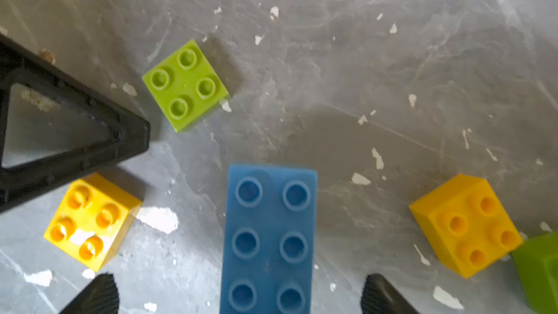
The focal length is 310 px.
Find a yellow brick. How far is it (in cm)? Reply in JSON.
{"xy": [93, 218], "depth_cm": 14.6}
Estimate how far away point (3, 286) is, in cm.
16.8
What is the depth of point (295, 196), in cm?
9.4
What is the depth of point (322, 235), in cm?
16.4
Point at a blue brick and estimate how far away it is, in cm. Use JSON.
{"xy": [269, 256], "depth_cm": 9.3}
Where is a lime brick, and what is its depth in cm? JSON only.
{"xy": [186, 83], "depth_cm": 15.2}
